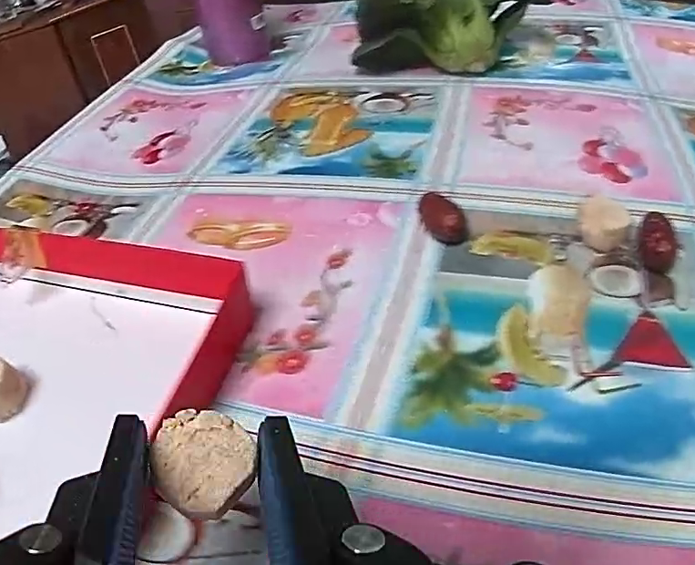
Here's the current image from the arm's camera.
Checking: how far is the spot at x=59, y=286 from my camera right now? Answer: 0.242 m
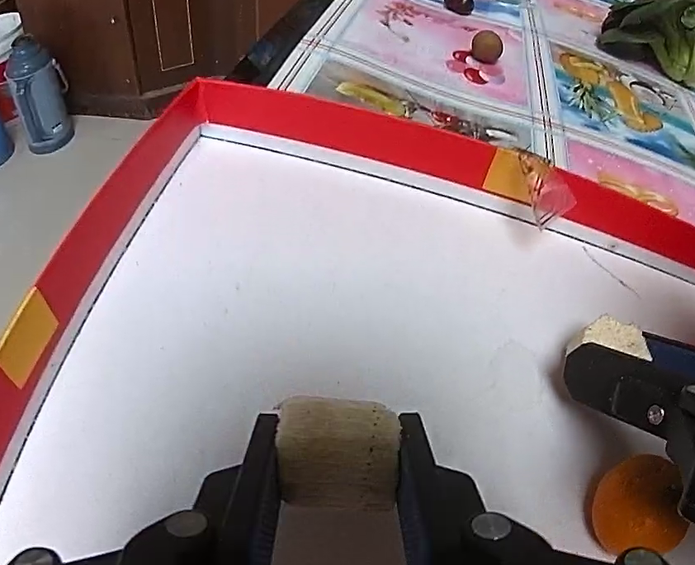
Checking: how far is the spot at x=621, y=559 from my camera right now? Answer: 0.063 m
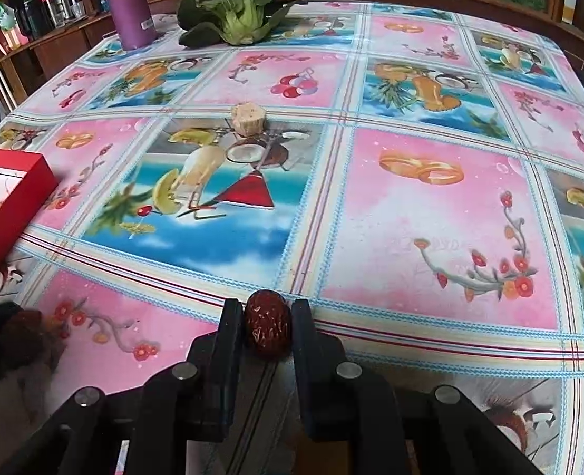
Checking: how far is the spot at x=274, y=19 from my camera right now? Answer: 0.343 m
